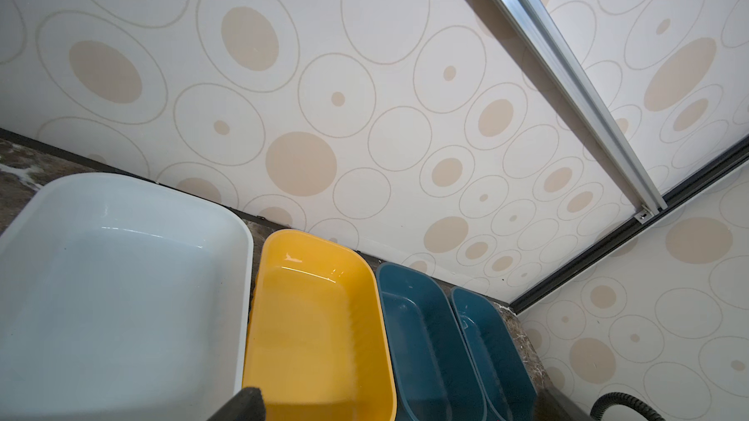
Prompt: Determine the left-right offset of the yellow bin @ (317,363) from the fingertips. Answer in millimeters. Answer in a sentence.
Response: It comes to 98mm left.

Prompt: How far is the white plastic box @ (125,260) displaced sideways from the gripper fingers, in millimeters? Tell me briefly.
Response: Approximately 281mm left.

Prompt: Estimate how much forward motion is left before the fingertips draw even with the yellow bin. Answer in millimeters. Tell me briefly.
Response: Approx. 188mm.

Prompt: How far forward must the end effector still travel before its fingertips come level with the white plastic box, in millimeters? Tell me briefly.
Response: 190mm ahead.

